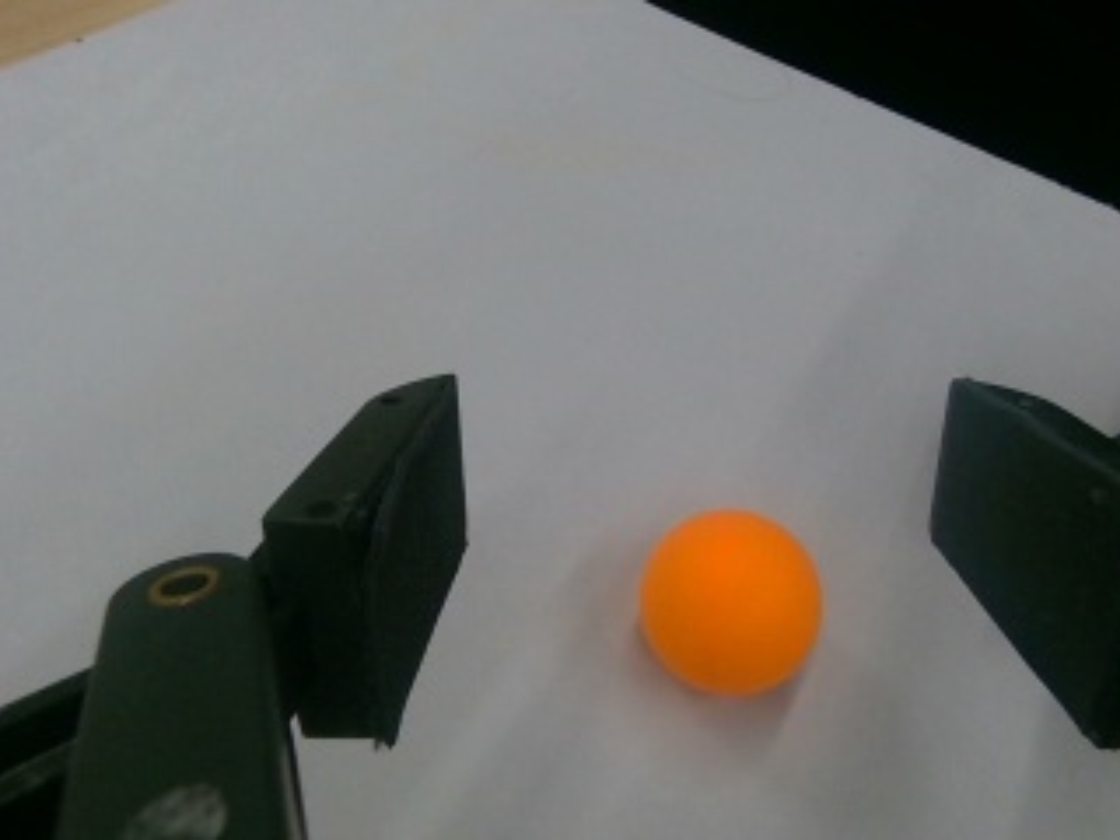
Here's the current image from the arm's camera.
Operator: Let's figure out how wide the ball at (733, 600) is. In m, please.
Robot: 0.038 m
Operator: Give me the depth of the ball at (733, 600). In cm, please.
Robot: 15.3 cm
